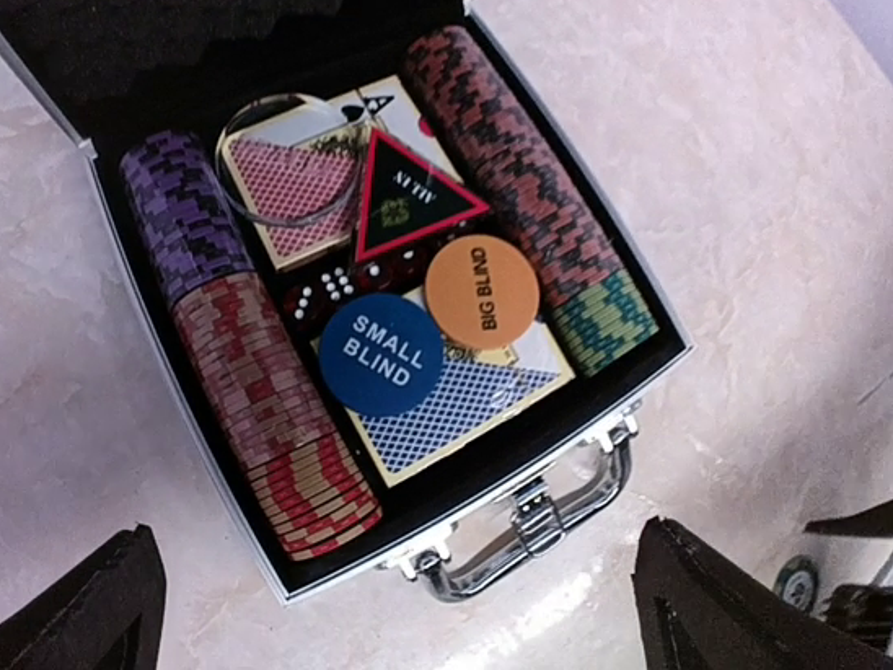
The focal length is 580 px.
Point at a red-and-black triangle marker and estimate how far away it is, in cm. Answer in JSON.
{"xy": [408, 199], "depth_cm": 23.4}
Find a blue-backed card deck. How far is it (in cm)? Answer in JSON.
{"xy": [470, 398], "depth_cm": 22.3}
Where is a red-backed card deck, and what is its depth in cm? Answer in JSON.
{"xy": [282, 188], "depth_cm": 23.4}
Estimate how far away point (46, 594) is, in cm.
6.6
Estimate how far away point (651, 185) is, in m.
0.295
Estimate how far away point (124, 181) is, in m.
0.221
